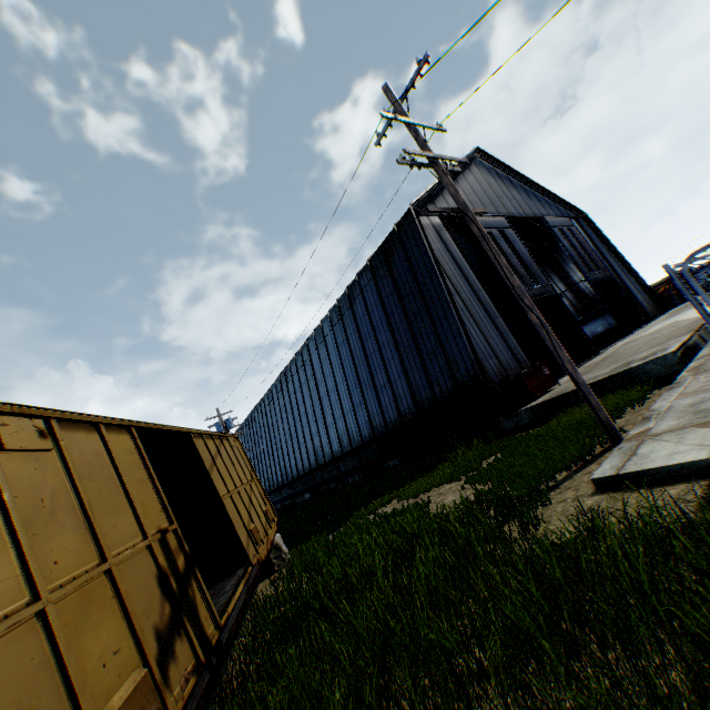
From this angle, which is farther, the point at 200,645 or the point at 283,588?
the point at 283,588

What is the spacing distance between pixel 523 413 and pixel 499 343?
15.7ft

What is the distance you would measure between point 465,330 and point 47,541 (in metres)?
15.2

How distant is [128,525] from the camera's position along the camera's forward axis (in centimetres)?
404

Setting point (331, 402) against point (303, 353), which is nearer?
point (331, 402)

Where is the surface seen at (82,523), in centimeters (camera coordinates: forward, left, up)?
(339, 260, -160)

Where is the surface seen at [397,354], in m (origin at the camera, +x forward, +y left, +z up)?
(18.98, -2.28, 0.03)

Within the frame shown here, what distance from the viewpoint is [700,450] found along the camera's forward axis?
173 inches

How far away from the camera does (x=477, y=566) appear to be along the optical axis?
4.20 meters

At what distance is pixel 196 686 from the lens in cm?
359

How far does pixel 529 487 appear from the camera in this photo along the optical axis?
636 cm

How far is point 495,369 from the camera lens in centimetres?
1581

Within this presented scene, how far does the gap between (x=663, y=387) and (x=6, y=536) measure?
483 inches

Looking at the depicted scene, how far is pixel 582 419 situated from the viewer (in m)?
9.16

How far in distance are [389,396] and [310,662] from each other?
16289 millimetres

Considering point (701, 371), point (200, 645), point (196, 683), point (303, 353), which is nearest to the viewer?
point (196, 683)

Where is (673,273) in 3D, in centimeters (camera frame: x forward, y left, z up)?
(445, -400, 102)

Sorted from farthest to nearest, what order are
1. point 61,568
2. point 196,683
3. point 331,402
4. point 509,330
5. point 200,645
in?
1. point 331,402
2. point 509,330
3. point 200,645
4. point 196,683
5. point 61,568

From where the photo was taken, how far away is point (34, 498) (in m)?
3.00

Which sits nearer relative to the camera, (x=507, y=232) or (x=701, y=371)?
(x=701, y=371)

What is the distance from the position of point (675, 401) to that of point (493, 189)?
22.4 meters

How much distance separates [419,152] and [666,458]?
7261 mm

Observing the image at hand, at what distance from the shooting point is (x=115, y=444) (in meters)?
4.68
